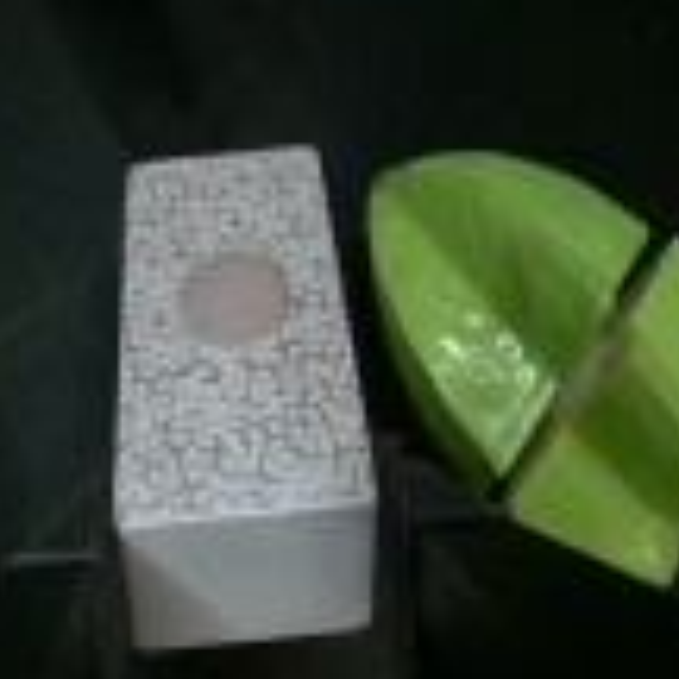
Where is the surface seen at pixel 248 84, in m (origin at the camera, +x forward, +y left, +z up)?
(0.216, 0.020, 0.042)

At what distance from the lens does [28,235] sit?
0.197m

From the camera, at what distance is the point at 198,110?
0.212 metres

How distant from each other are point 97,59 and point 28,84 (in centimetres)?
1.5

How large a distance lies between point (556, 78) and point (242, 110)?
0.074m

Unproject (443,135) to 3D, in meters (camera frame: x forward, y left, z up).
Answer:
(0.224, -0.022, 0.034)

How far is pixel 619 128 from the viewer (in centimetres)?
23.4

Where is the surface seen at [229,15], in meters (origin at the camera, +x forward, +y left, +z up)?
(0.219, 0.025, 0.054)

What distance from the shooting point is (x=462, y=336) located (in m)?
0.182

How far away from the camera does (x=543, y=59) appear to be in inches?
9.24

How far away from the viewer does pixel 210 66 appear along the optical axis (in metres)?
0.215

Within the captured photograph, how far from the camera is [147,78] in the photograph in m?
0.211

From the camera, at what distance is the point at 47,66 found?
8.14 inches

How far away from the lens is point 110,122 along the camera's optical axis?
0.207 metres
